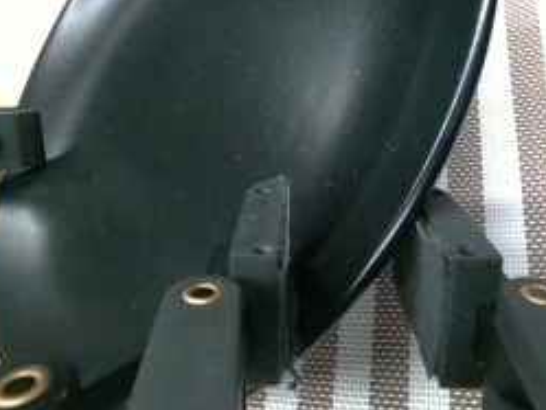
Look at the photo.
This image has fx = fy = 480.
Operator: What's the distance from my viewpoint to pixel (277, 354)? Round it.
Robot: 8 cm
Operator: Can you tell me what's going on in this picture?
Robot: A gripper with dark jaws is positioned around the edge of a glossy black dish, which is over a striped brown and white woven surface.
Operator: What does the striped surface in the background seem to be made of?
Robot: It looks like a woven fabric or plastic mesh.
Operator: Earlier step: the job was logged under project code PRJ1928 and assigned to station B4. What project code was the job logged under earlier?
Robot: The job was logged under project code PRJ1928.
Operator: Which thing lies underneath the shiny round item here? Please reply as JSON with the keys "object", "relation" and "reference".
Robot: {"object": "striped woven mat", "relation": "under", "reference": "black dish"}
